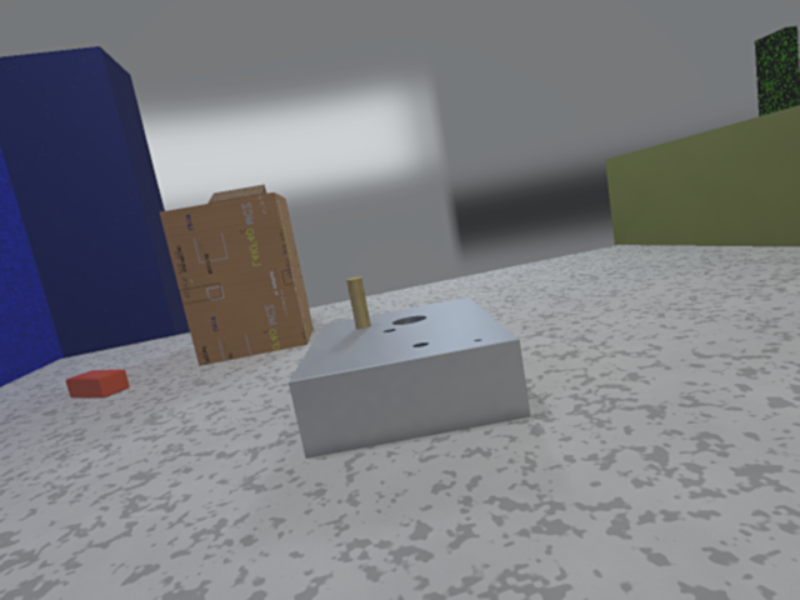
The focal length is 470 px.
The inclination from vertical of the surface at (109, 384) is 0°.
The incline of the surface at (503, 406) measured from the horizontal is 90°.
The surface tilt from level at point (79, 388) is 90°.
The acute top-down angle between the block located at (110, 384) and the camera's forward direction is 63°.
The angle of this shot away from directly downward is 81°.
